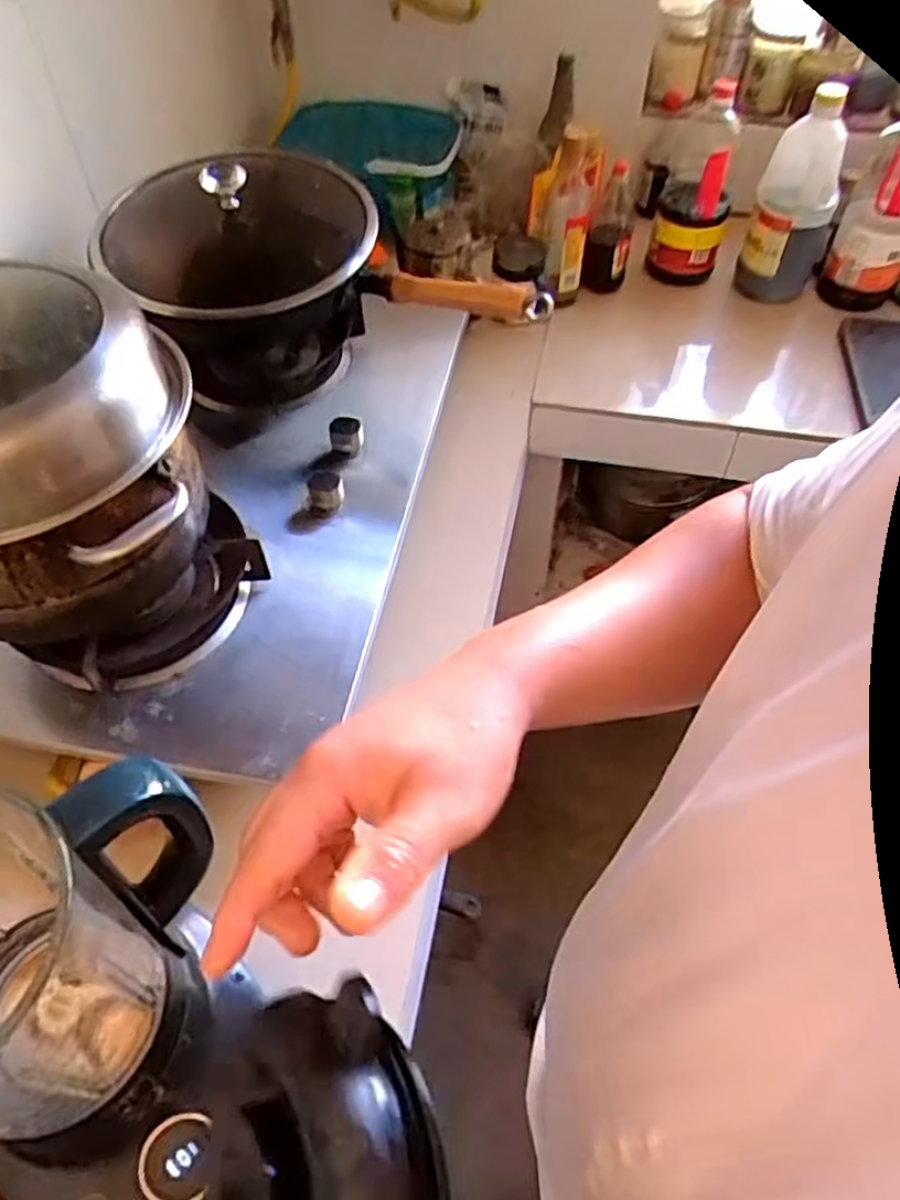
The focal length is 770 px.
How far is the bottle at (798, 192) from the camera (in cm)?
130.5
